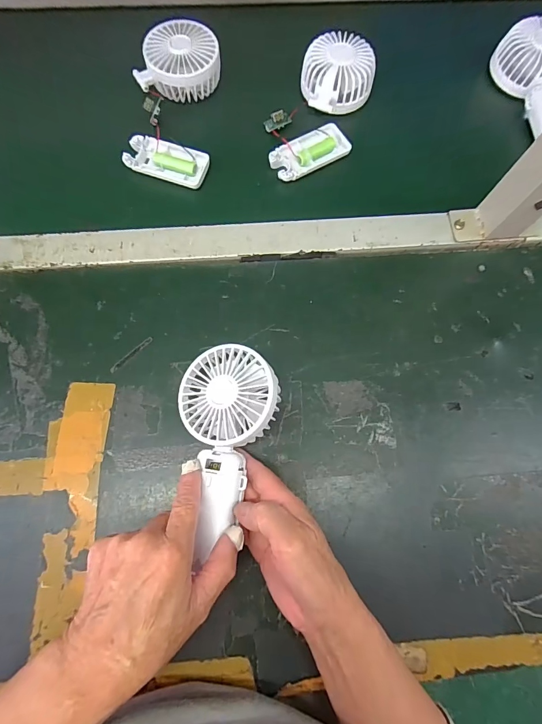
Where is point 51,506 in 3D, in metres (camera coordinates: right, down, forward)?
(-0.198, 0.130, 0.326)

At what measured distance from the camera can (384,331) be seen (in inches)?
15.17

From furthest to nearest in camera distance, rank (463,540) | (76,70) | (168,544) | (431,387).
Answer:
(76,70) → (431,387) → (463,540) → (168,544)

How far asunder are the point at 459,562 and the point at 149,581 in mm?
266

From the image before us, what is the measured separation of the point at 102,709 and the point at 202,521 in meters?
0.114

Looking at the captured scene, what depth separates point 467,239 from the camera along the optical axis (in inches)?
15.95

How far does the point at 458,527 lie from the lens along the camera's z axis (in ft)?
1.085

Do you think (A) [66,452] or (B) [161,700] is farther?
(A) [66,452]

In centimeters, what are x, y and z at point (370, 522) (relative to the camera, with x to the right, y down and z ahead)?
(9.1, 14.7, 33.2)

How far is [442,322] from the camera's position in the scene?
0.389 meters

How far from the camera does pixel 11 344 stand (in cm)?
36.7

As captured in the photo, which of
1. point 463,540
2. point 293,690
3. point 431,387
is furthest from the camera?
point 431,387

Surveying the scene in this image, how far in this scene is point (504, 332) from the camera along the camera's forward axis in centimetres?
38.8

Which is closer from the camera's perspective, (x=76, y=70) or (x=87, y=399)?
(x=87, y=399)

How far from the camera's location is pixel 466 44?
501 millimetres

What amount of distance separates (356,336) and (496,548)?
9.12 inches

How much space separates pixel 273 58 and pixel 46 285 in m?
0.414

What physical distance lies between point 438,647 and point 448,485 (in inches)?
5.17

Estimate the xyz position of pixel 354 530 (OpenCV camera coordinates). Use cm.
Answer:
(7.6, 15.3, 33.0)

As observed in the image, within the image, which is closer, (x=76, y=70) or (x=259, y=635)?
(x=259, y=635)

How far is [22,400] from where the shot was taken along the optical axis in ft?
1.158

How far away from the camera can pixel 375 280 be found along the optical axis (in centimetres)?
40.3

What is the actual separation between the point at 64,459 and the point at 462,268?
1.506 ft
